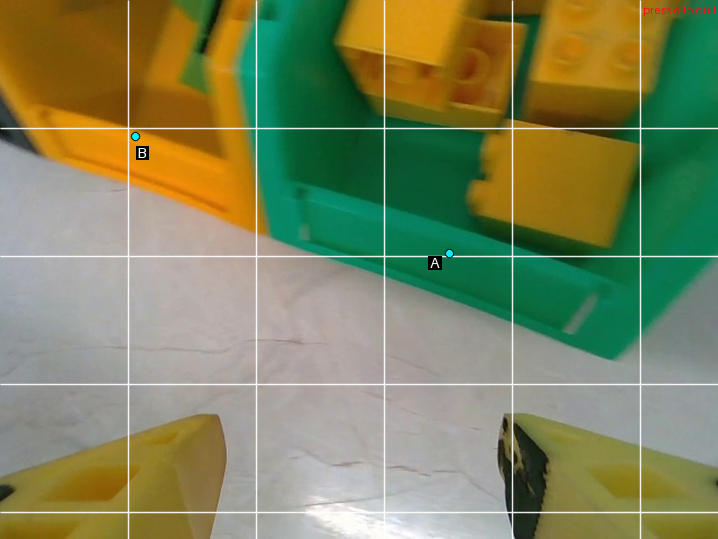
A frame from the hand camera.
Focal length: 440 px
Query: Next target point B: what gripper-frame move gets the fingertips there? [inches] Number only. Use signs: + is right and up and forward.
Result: -3.4, 1.8, 4.1
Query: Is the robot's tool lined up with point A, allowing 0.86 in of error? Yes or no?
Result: No
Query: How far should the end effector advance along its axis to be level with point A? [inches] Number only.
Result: 2.2
